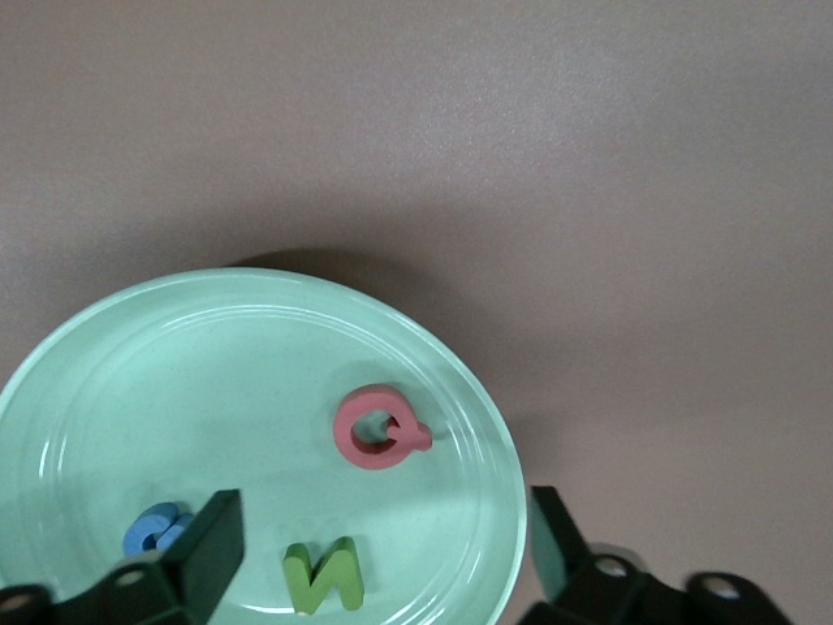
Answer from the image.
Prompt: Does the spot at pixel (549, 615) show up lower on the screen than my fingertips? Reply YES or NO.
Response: YES

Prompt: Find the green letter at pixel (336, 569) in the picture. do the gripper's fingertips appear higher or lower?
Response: higher

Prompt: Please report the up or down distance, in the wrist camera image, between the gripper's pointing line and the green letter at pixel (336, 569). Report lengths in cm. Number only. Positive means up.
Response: -5

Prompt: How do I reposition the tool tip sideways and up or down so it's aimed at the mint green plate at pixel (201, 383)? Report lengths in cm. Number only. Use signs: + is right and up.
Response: [-7, +3]

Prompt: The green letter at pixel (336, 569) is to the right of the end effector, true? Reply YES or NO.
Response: NO

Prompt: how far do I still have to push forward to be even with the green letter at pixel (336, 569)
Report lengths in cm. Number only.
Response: 4

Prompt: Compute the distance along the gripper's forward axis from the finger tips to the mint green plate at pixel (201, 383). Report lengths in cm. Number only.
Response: 3

